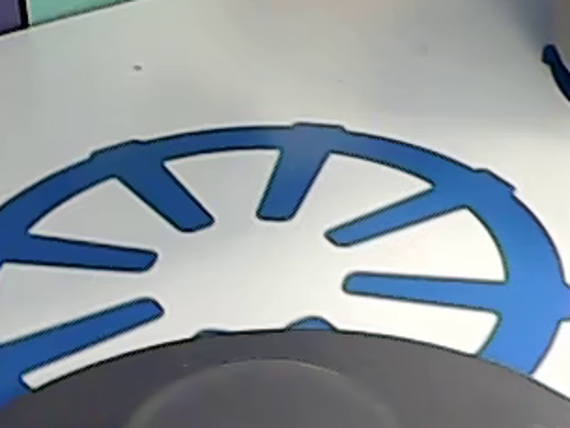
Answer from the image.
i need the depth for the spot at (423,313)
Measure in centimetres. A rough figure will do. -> 18
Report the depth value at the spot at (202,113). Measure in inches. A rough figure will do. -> 10
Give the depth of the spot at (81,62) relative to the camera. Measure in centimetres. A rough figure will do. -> 27
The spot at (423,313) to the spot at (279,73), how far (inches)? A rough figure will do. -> 4
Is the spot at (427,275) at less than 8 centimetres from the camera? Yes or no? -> No
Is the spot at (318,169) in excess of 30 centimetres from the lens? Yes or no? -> No
